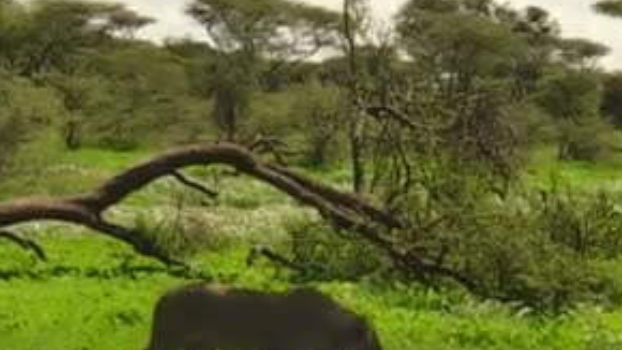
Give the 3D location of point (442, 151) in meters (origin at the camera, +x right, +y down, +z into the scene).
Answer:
(2.19, -0.39, 26.83)

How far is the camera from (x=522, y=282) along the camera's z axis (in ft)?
81.4

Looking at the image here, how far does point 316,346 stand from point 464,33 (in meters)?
60.1

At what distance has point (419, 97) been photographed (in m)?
29.4

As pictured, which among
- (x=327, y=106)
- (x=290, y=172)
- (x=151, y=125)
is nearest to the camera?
(x=290, y=172)

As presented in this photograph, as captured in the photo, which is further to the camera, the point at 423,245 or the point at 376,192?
the point at 376,192

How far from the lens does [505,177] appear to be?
86.2 feet

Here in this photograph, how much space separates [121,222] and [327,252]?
348 inches

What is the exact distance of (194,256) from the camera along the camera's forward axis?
31.3 meters

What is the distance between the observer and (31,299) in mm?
24518

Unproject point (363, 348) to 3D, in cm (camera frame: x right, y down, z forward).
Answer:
(57, 190, 1760)

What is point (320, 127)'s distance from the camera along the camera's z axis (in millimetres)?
50608

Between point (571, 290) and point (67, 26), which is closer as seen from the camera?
point (571, 290)

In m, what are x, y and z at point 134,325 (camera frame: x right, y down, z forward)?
(-2.48, 2.11, 22.76)

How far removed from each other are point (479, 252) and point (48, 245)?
437 inches

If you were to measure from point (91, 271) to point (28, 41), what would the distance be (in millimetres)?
48778

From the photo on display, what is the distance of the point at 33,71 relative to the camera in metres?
76.8

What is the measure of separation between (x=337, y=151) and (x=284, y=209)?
24.6m

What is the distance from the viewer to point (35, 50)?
77654 mm

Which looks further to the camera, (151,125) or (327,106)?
(151,125)

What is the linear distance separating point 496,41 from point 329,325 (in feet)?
201

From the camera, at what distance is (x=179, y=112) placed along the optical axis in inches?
2890

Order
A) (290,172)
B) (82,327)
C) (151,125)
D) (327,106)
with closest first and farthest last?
(82,327)
(290,172)
(327,106)
(151,125)
